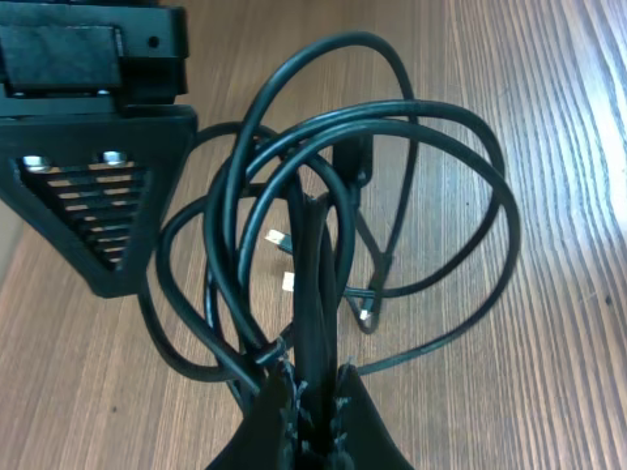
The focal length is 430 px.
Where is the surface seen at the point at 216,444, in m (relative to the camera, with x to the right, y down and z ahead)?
(-0.077, 0.167, 0.335)

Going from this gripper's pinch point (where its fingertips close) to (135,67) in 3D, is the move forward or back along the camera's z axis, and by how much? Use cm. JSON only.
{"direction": "forward", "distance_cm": 2.5}

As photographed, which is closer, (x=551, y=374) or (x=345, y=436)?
(x=345, y=436)

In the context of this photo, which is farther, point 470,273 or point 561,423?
point 470,273

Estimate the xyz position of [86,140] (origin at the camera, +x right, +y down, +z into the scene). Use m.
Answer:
(-0.063, -0.026, 0.118)

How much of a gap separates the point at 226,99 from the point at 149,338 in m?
0.278

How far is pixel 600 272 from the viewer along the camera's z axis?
31.4 cm

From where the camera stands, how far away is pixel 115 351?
394 mm

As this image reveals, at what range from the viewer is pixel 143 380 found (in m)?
0.374

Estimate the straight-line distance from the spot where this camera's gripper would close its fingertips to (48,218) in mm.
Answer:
98

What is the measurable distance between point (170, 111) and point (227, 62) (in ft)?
1.438

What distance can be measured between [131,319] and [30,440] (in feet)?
0.441

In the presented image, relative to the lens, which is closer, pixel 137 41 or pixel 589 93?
pixel 137 41

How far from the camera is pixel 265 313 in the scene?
1.213 feet

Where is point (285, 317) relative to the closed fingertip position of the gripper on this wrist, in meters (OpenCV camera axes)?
(-0.024, 0.037, 0.269)

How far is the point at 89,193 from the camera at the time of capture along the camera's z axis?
13.1 centimetres

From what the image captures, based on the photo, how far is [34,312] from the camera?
1.438 feet

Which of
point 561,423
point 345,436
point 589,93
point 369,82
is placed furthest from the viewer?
point 369,82

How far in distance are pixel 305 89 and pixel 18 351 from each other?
1.317 ft

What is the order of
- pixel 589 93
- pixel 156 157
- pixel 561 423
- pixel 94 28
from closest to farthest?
pixel 94 28 → pixel 156 157 → pixel 561 423 → pixel 589 93

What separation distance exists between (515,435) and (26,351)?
44.5 centimetres

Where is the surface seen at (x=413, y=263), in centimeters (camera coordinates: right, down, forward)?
(8.4, 2.4, 35.4)

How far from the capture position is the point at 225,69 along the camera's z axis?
0.516 m

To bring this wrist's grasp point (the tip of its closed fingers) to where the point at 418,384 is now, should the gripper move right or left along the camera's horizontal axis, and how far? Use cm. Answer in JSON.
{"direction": "right", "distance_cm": 7.9}

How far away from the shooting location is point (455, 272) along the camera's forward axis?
0.342 m

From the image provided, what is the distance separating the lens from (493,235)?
1.135ft

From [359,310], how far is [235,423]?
13.5 centimetres
